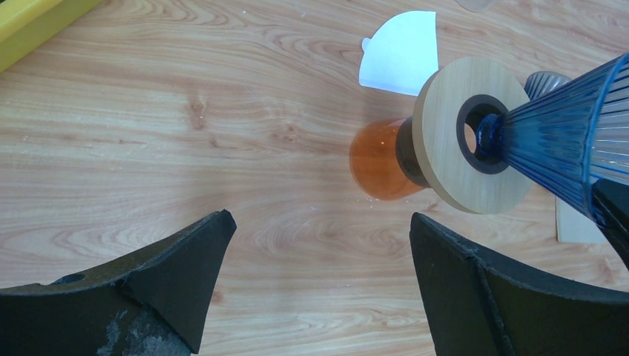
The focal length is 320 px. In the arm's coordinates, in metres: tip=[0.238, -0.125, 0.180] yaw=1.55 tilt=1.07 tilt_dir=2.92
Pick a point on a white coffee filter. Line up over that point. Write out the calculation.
White coffee filter: at (397, 53)
Where the gripper would land: (254, 222)
Offset right in the picture: about 0.163 m
Offset up in the picture: about 0.206 m
Picture right, in the arm's axes = (cos(yaw), sin(yaw)) = (cos(1.55), sin(1.55)) = (0.021, 1.000)
Picture up, in the arm's axes = (-sin(yaw), cos(yaw)) = (-1.000, 0.021)
Move = offset right * picture right + offset up * picture up = 0.163 * (0.021, 1.000) + 0.206 * (-1.000, 0.021) = (-0.203, 0.167) m
New position = tip + move = (0.238, -0.125) + (-0.203, 0.167) = (0.035, 0.042) m
Distance to move = sqrt((-0.203)^2 + 0.167^2) = 0.263 m
Lined up before the move (within 0.02 m)? 0.263 >= 0.02, so no
